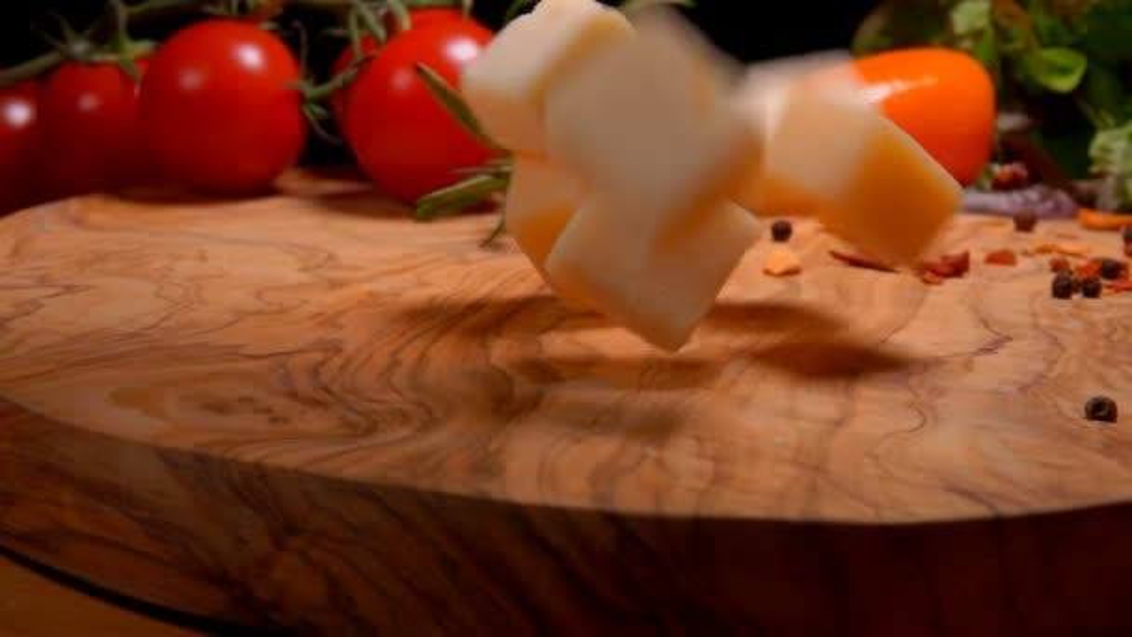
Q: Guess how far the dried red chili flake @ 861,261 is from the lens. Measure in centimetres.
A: 38.2
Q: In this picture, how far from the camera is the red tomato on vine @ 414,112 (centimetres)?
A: 44.1
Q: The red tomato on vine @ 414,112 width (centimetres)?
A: 3.5
